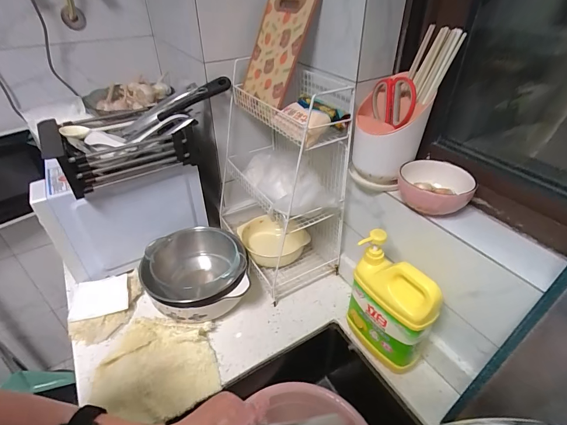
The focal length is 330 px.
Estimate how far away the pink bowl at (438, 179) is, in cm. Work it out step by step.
Edges: (397, 186), (477, 186)
Real size ≈ 12.9 cm
Size in pixels = 477 − 397 = 80 px
Depth = focal length × real size ÷ size in pixels = 330 × 12.9 ÷ 80 = 53.2 cm
